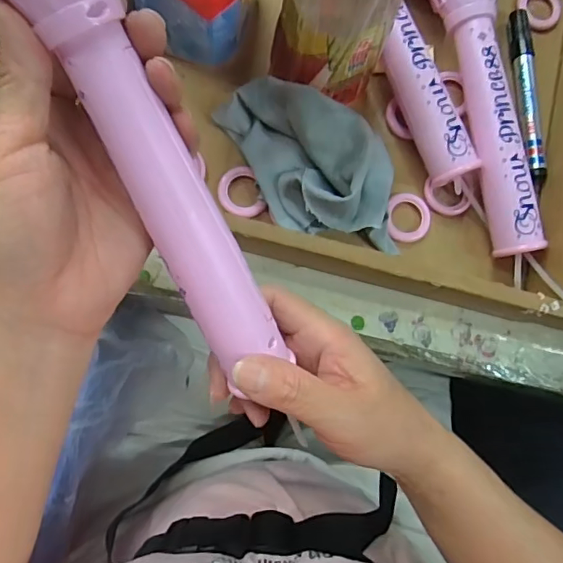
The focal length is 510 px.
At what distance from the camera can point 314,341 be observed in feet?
0.86

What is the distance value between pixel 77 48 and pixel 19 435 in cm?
16.3

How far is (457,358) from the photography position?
0.39 meters

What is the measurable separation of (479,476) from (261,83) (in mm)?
287

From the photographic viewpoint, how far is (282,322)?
0.880 feet

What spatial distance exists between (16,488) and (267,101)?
11.04 inches

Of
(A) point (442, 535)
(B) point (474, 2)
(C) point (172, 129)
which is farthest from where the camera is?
(B) point (474, 2)

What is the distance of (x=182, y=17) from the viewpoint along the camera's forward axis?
1.089ft

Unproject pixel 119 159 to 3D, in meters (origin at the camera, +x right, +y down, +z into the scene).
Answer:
(-0.066, -0.049, 0.208)

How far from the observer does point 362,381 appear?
254 millimetres

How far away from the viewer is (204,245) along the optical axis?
22.6 centimetres

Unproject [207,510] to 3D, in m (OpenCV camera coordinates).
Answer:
(-0.055, 0.169, 0.380)

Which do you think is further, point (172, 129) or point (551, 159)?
point (551, 159)

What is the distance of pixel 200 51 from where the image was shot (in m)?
0.36

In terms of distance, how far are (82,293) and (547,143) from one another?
0.37 meters

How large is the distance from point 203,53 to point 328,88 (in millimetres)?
92

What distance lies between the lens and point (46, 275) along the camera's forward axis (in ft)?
0.66

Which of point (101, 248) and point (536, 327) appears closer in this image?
point (101, 248)

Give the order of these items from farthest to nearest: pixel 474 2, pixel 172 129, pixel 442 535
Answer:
pixel 474 2 > pixel 442 535 > pixel 172 129

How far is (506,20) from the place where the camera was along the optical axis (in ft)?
1.37

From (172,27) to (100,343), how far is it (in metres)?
0.22

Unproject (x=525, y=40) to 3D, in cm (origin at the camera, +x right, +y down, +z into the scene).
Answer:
(19.4, -19.1, 40.9)

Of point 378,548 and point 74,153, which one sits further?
point 378,548
